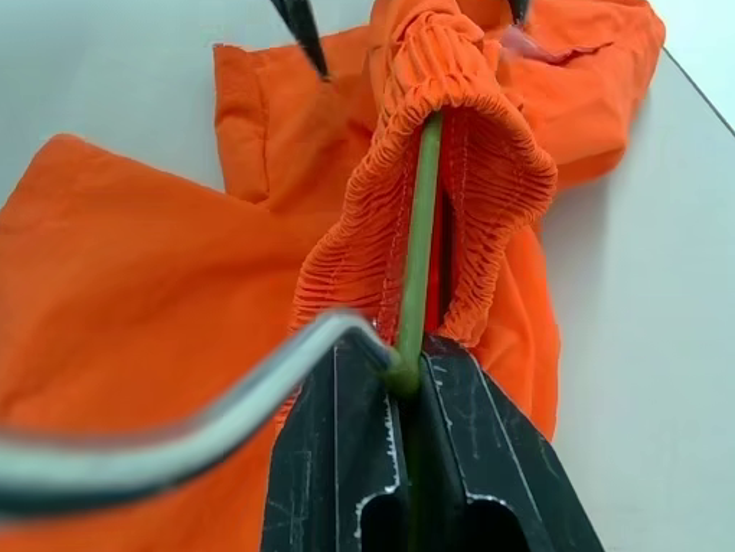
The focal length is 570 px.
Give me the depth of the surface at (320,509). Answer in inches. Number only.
2.3
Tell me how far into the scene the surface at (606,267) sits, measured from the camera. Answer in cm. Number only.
27.7
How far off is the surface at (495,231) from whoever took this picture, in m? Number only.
0.123
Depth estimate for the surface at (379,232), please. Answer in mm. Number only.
122
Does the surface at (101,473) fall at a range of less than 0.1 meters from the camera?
yes
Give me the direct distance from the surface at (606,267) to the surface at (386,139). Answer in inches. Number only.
8.0
